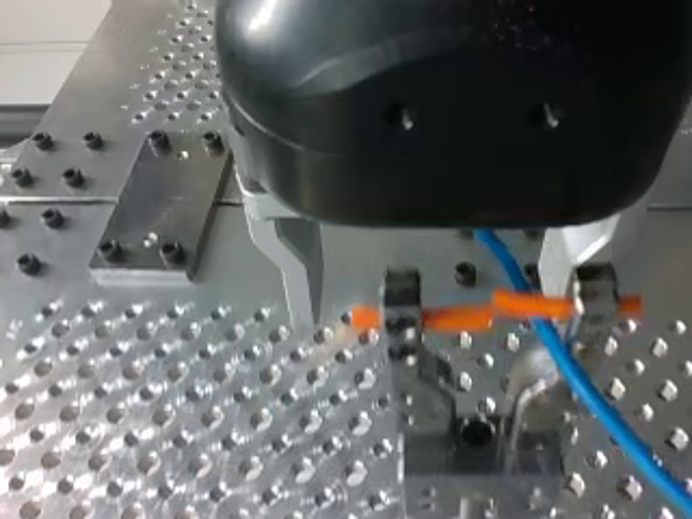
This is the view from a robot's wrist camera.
What's the z-distance of the orange clip seen at (483, 316) from the camera?
A) 2.1 cm B) 5.6 cm C) 3.4 cm D) 9.1 cm
D)

Does pixel (29, 429) appear closer to the camera than pixel (128, 200) in this picture?
A) Yes B) No
A)

depth check: pixel (437, 398) beyond pixel (63, 377)?
A) Yes B) No
B)

